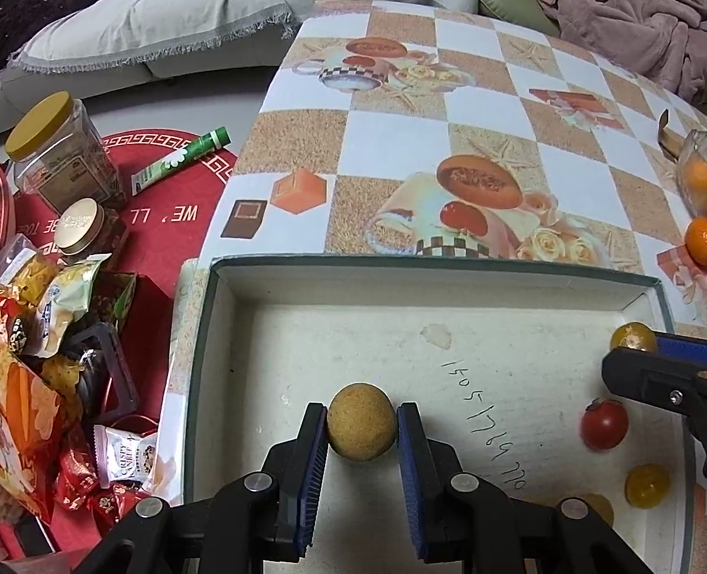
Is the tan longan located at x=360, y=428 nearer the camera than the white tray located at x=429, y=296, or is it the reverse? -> Closer: the tan longan
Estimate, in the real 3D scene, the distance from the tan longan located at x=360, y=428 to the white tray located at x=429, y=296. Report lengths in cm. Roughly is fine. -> Around 7 centimeters.
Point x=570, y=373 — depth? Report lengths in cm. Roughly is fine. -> I'd say 14 centimeters.
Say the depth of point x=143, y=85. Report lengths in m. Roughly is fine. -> It's 1.15 meters away.
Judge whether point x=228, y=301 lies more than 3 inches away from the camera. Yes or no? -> yes
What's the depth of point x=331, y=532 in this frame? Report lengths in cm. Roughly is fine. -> It's roughly 11 centimeters from the lens.
